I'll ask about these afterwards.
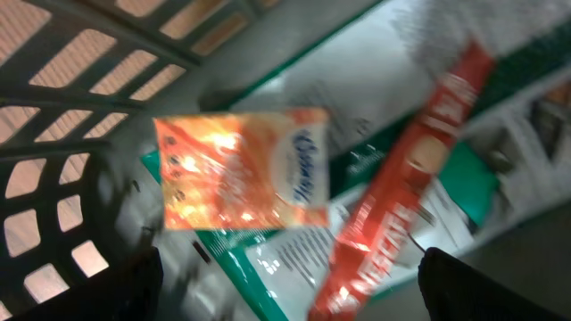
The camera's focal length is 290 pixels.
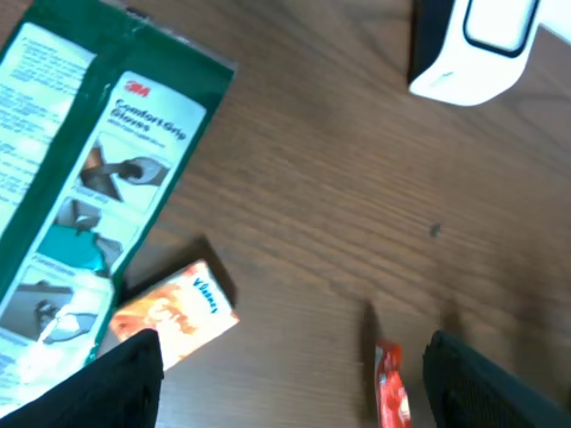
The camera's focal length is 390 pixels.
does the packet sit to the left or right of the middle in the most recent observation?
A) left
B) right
A) left
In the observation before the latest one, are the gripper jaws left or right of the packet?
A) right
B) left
B) left
